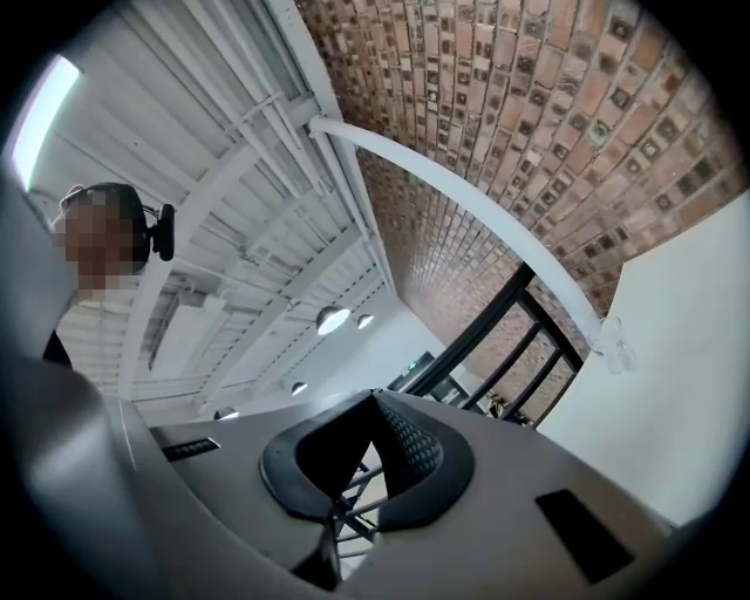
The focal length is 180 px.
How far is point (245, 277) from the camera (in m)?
1.812
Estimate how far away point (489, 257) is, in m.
0.987
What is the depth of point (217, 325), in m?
1.865
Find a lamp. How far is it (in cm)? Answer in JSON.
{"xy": [332, 318], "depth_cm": 232.2}
